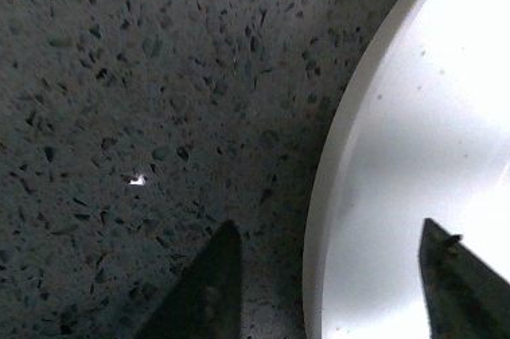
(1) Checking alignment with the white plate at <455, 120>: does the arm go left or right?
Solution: Right
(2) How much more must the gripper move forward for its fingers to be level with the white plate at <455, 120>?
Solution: About 3.0 cm
